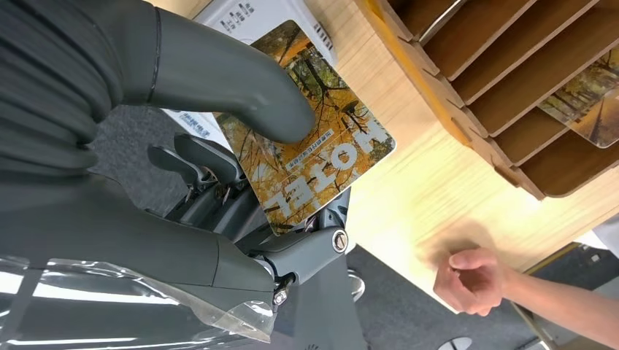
Operator: Width across the fist, please.
Options: 8.6 cm | 13.9 cm | 3.3 cm | 5.4 cm
Robot: 8.6 cm
Operator: If I'm looking through this camera, how far away is the fist?
Options: 152.0 cm | 79.2 cm | 41.3 cm | 291.6 cm
Robot: 41.3 cm
